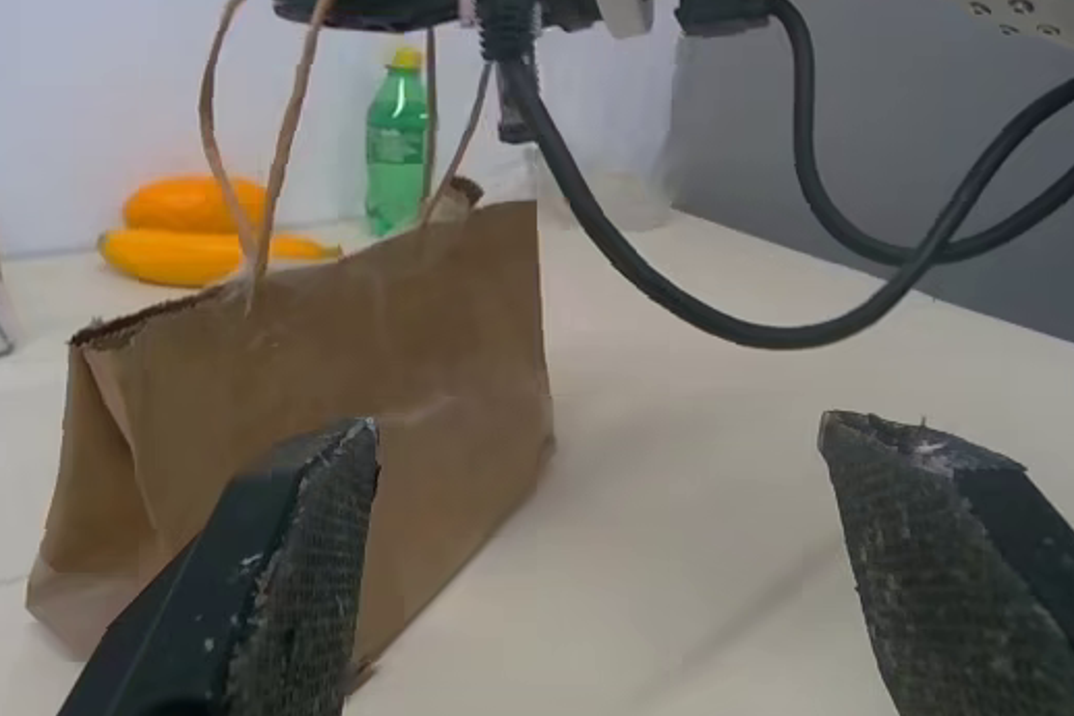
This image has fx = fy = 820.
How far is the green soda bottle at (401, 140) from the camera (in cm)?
69.3
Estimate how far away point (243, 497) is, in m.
0.076
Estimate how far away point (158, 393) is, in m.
0.207
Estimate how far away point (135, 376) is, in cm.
20.1
